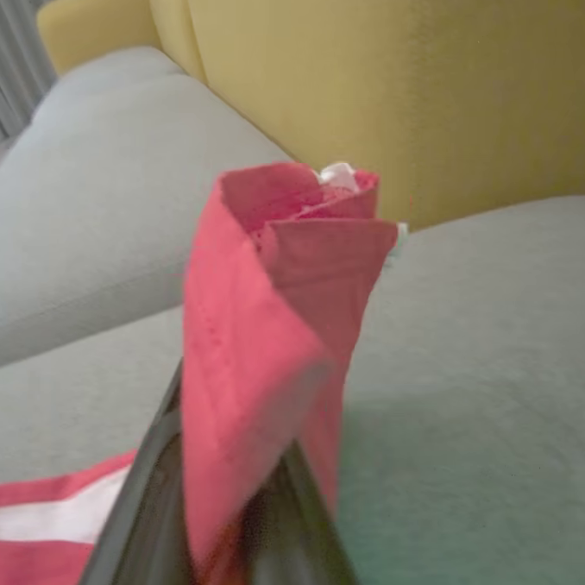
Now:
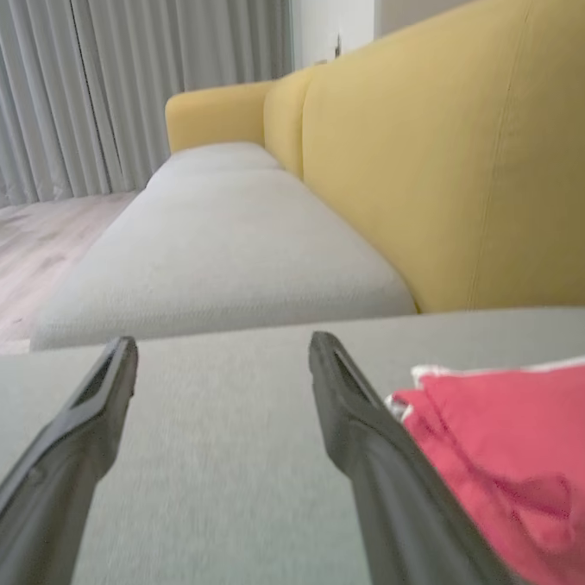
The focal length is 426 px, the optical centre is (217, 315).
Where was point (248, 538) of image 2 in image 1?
out of view
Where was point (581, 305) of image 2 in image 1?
[544, 190]
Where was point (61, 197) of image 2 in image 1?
out of view
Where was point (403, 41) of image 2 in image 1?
out of view
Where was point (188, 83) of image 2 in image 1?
out of view
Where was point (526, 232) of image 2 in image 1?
[472, 111]
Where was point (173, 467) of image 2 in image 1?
out of view
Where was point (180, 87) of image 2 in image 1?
out of view
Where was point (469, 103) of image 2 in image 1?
out of view
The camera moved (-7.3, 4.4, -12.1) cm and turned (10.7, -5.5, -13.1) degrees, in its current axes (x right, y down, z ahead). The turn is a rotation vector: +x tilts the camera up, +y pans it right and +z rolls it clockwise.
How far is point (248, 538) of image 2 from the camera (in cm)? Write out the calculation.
Match in image 1: out of view, so can't triangulate
Depth ≈ 21.1 cm
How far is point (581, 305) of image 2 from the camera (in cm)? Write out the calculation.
Match in image 1: (544, 190)
Lens distortion: too large to triangulate
Depth ≈ 49.9 cm
